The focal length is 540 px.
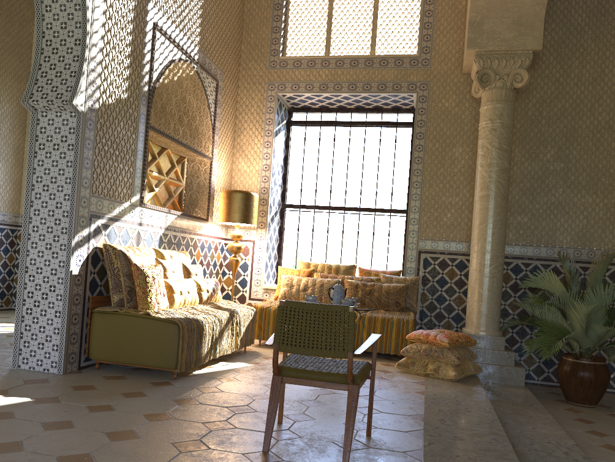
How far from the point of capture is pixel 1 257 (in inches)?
471

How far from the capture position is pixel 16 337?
643 centimetres

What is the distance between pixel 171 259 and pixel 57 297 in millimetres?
2180

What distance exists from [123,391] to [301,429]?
2.11 m

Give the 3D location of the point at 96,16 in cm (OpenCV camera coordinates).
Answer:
(-256, -259, 672)

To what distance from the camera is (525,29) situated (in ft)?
30.3

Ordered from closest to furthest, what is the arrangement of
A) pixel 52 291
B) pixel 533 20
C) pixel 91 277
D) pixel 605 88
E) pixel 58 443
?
pixel 58 443
pixel 52 291
pixel 91 277
pixel 533 20
pixel 605 88

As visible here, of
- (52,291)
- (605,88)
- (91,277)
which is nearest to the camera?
(52,291)

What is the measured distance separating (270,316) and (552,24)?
7.44 metres

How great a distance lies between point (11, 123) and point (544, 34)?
1115cm

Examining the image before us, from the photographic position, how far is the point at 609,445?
248 inches

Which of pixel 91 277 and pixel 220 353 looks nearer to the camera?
pixel 91 277

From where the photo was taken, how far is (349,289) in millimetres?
9896

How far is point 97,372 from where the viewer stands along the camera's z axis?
6.56 m

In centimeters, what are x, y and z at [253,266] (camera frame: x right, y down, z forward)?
(-111, 73, 1111)

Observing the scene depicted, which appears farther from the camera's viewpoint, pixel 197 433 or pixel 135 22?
pixel 135 22

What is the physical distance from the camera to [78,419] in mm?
4671

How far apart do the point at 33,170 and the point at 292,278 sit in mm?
4980

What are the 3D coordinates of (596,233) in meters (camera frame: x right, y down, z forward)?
(5.18, 0.05, 9.76)

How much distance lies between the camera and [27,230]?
6513 millimetres

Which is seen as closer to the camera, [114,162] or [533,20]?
[114,162]

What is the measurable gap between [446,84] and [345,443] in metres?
8.15

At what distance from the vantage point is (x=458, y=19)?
417 inches
